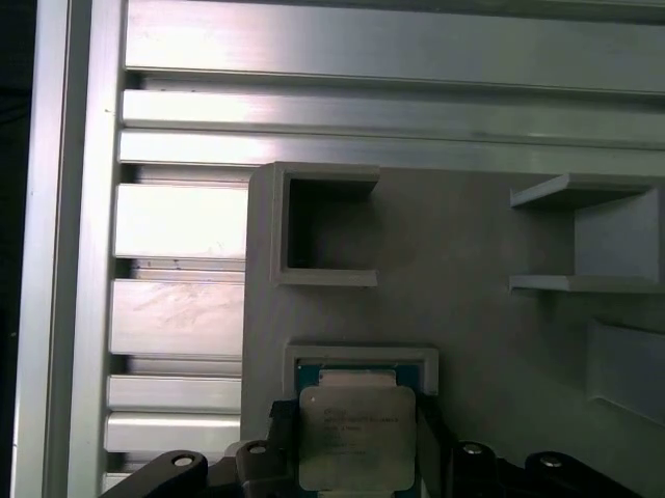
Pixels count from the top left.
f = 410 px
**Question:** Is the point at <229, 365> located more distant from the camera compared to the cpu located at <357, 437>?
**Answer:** yep

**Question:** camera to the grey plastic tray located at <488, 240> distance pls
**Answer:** 169 millimeters

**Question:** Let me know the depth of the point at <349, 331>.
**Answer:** 165 millimeters

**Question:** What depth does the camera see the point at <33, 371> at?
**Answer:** 167 millimeters

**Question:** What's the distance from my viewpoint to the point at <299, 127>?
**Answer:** 175 millimeters

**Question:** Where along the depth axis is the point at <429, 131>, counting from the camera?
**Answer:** 177 millimeters

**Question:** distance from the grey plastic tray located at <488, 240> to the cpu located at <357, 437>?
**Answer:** 93 millimeters

